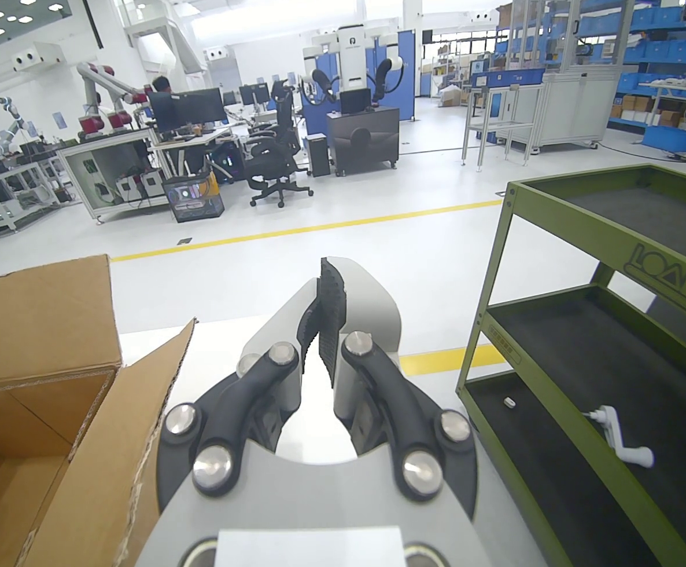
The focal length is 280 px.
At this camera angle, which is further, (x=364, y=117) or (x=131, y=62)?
(x=131, y=62)

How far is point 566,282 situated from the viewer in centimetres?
147.7

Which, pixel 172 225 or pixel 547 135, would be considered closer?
pixel 172 225

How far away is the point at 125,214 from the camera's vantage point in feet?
10.185

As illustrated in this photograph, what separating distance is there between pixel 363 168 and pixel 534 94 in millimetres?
1997

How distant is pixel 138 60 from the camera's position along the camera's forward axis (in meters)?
4.107

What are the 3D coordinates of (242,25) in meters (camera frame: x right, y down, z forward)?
(-1.953, -5.041, 4.962)

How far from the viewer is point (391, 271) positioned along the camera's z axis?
1.717 m

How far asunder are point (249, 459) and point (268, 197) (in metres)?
3.245

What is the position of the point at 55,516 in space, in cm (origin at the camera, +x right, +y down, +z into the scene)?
(-19.5, 16.0, 15.6)

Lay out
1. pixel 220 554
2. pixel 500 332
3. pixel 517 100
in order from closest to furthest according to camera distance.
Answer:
pixel 220 554 < pixel 500 332 < pixel 517 100

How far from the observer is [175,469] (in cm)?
5.9

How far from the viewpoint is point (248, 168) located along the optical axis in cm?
256.7

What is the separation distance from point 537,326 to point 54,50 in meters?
7.047

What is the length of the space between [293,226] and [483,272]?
1.512m

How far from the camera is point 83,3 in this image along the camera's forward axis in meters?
3.343

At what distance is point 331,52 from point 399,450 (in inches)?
144.04

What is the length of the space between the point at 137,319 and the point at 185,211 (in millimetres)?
1518

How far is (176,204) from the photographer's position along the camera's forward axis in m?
2.648

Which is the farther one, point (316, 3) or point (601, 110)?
point (316, 3)

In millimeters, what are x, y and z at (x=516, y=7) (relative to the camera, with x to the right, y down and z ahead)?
(2675, -4204, 3909)

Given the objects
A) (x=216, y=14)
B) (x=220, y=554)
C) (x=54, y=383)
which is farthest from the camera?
(x=216, y=14)

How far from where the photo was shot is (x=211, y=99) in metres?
2.873
